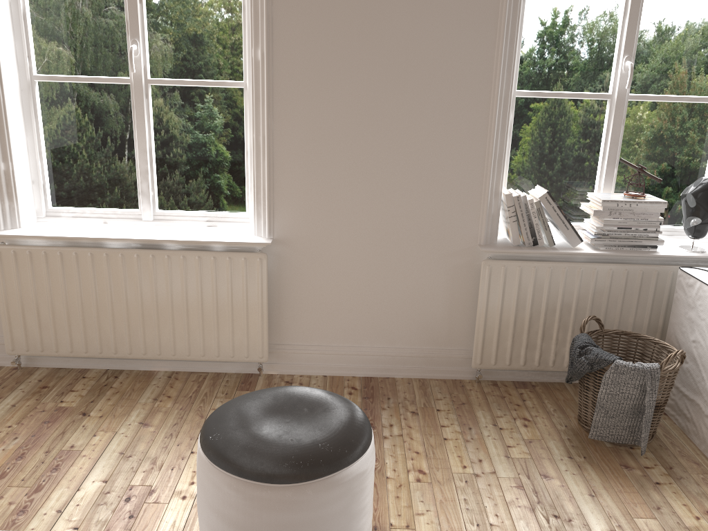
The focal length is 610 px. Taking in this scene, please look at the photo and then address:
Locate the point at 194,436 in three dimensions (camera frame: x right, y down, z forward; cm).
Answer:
(-63, 67, 241)

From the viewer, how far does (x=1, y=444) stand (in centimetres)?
232

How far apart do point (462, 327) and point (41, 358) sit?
201 centimetres

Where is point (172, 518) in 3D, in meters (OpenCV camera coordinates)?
(-0.58, 0.81, 1.96)

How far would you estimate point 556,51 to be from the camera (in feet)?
8.96

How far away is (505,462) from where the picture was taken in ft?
7.57

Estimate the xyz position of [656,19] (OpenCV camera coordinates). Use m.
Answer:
(1.33, -1.08, 2.69)

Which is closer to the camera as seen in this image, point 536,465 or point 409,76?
point 536,465

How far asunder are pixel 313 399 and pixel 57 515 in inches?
36.2

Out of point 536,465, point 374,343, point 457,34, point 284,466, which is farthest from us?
point 374,343

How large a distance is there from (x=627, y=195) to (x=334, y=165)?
4.29 feet

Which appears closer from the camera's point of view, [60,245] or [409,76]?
[409,76]

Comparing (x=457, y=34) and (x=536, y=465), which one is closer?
(x=536, y=465)

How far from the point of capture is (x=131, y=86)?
9.06 ft

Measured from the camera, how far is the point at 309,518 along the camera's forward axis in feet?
5.17

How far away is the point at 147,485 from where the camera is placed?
2.11m

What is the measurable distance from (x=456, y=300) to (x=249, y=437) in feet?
4.75

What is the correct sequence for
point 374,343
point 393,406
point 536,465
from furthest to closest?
1. point 374,343
2. point 393,406
3. point 536,465

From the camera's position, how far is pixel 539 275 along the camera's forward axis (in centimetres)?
274

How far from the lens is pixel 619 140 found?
2.81m

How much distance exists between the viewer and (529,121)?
2.82 metres

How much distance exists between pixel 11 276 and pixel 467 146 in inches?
82.8

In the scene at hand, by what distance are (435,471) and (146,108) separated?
2.00 metres
